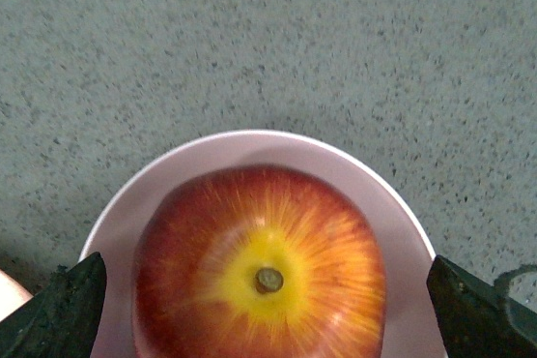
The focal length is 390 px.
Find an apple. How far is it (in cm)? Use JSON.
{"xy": [261, 291], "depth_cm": 9.1}
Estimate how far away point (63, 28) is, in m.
0.20
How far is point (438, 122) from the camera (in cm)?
19.0
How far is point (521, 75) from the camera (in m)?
0.20
